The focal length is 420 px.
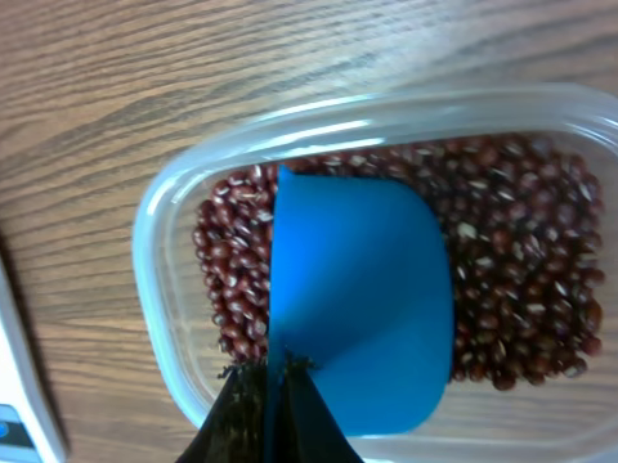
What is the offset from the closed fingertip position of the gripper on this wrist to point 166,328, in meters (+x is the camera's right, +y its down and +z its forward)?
(-0.043, 0.000, 0.049)

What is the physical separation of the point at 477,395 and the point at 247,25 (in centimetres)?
19.8

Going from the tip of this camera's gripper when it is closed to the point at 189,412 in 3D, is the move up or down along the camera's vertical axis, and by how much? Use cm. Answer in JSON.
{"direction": "down", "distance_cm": 3.2}

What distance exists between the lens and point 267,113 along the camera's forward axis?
18.6 cm

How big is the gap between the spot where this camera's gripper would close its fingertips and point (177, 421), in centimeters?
19.0

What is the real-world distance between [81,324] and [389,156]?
0.695ft

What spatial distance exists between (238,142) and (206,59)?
89 mm

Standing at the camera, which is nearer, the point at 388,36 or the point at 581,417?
the point at 388,36

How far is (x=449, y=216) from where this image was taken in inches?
5.68

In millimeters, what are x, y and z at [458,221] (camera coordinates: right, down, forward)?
(50, -3, 144)

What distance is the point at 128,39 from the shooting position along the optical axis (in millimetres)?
191

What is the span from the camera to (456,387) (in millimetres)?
203

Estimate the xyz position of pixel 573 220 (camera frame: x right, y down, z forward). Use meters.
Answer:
(0.082, -0.003, 0.134)

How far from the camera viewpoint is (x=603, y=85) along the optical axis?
15.8 centimetres

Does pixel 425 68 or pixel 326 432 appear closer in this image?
pixel 326 432

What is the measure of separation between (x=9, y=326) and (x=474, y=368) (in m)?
0.254

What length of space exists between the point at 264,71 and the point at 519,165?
0.359 ft

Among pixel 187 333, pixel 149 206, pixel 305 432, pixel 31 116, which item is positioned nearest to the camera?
pixel 305 432

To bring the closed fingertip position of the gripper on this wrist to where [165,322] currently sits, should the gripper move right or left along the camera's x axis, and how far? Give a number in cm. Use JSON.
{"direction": "left", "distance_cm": 4.4}

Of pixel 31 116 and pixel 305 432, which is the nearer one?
pixel 305 432

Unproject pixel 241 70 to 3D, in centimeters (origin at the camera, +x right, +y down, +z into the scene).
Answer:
(-3.0, -7.2, 18.4)

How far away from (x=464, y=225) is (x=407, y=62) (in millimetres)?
71

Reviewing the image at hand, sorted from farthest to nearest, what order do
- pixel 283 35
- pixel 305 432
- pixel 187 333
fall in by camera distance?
pixel 283 35
pixel 187 333
pixel 305 432

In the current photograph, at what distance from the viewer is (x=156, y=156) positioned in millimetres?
204

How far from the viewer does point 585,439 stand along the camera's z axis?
0.642 feet

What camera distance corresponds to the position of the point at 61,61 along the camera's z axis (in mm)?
201

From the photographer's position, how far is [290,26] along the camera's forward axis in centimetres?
17.4
